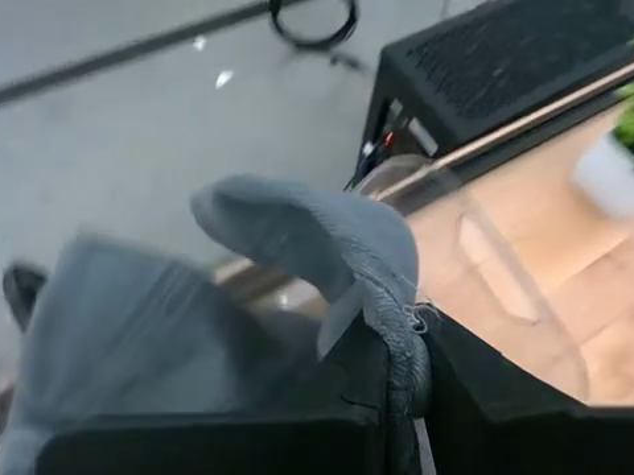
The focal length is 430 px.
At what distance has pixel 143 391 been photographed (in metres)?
0.16

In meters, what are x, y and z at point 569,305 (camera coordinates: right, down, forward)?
(0.203, 0.055, 0.325)

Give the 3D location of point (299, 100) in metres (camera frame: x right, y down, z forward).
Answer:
(-0.056, -0.456, 1.442)

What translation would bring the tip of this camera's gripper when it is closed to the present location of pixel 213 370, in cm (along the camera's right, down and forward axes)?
(-5.9, 3.0, 5.8)

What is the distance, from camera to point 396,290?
0.344ft

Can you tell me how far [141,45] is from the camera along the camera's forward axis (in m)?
1.51

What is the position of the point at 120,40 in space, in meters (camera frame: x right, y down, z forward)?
(-0.663, -0.672, 1.514)

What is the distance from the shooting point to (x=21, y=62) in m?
1.47

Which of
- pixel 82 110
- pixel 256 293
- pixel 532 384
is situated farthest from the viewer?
pixel 82 110

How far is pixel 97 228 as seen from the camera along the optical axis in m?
1.25

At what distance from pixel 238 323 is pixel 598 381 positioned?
0.947 ft

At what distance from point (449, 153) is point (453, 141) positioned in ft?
1.30

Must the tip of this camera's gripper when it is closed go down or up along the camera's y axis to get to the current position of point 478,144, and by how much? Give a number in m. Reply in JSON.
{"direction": "up", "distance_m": 0.101}

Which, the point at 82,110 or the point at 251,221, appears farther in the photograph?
the point at 82,110

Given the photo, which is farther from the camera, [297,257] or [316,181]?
[316,181]

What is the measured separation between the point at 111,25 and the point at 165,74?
11.49 inches

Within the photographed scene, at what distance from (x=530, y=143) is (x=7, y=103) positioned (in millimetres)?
1583

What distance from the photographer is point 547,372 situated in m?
0.31

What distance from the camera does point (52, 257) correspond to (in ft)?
4.01

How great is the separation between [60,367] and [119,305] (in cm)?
2.9

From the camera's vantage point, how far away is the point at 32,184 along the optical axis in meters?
1.31

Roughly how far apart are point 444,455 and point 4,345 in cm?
135.1

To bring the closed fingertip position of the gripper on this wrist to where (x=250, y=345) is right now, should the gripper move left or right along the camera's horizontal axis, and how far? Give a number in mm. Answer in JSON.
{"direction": "left", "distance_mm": 45}

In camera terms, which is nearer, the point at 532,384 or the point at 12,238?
the point at 532,384

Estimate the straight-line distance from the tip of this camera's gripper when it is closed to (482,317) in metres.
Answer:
0.24

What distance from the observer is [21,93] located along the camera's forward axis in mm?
1424

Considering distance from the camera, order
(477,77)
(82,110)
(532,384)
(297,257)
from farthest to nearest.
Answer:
(82,110), (477,77), (297,257), (532,384)
